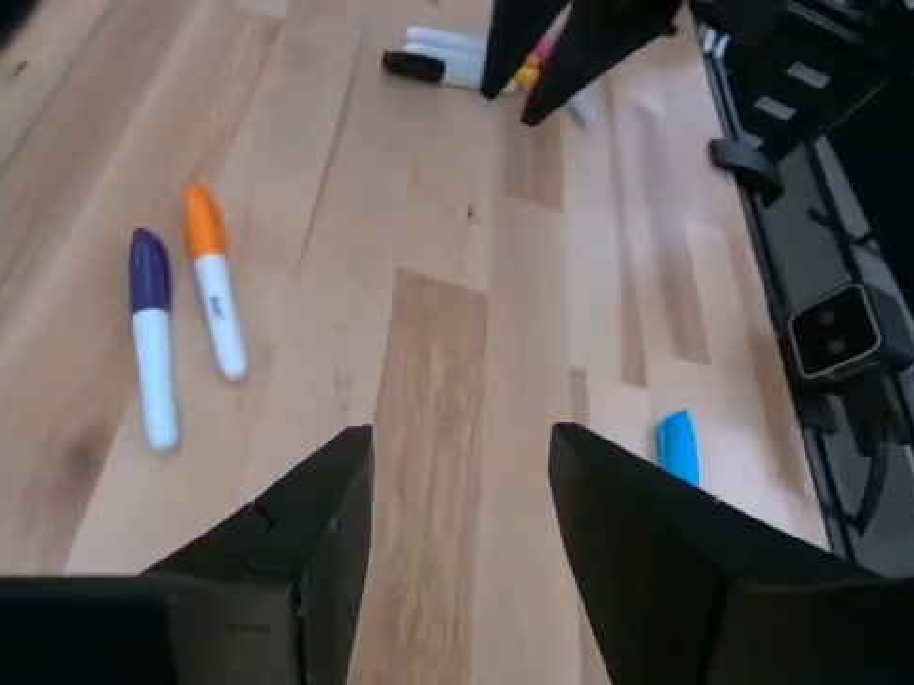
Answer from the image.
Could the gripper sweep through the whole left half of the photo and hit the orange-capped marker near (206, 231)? yes
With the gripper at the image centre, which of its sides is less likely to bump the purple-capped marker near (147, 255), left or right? right
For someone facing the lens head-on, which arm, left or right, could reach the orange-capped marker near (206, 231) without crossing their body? right
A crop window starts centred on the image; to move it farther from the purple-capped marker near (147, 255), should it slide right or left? right
